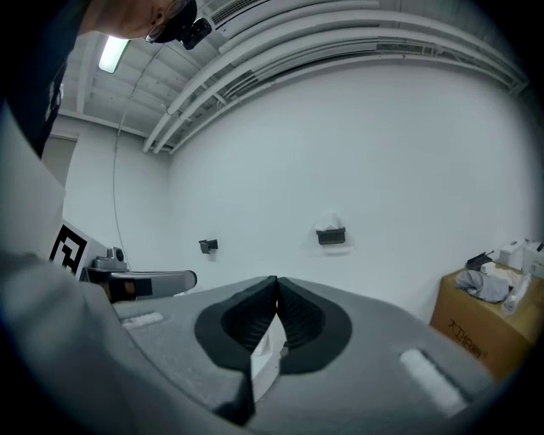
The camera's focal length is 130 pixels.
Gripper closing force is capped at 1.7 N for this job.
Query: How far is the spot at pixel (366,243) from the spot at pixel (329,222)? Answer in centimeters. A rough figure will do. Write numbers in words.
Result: twenty-eight centimetres
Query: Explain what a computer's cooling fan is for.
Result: It moves air through the computer to carry heat away from its parts.
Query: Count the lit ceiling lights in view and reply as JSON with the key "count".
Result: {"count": 1}
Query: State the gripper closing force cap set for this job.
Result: 1.7 N
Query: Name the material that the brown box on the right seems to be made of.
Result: Cardboard
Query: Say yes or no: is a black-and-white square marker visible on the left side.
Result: Yes, it is.
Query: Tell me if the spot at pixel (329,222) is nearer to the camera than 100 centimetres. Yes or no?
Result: yes
